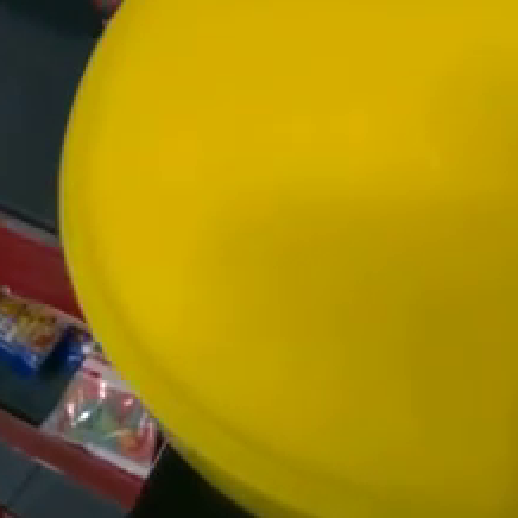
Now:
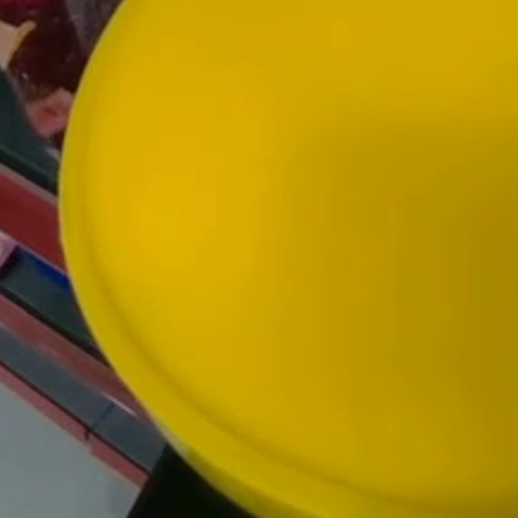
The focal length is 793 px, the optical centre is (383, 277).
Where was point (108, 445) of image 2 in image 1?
out of view
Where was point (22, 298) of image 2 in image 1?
out of view
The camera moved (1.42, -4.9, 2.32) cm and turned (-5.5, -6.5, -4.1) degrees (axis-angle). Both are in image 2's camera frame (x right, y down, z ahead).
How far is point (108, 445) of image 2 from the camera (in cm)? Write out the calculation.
In image 1: out of view, so can't triangulate
Depth ≈ 123.6 cm
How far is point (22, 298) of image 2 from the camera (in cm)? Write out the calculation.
In image 1: out of view, so can't triangulate
Depth ≈ 88.8 cm
